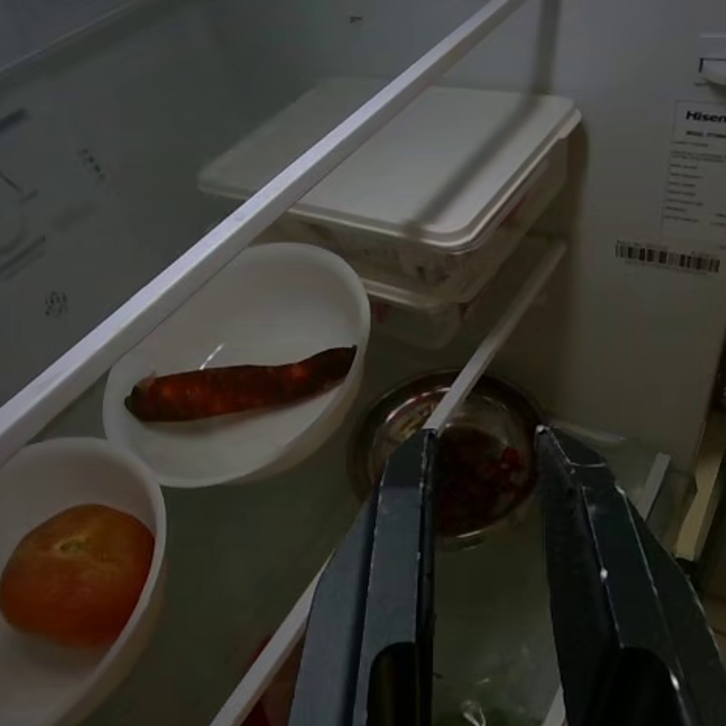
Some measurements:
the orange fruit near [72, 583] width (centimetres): 6
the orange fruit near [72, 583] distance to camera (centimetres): 27
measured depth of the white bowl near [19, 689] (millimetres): 262
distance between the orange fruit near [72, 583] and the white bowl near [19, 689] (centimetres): 5
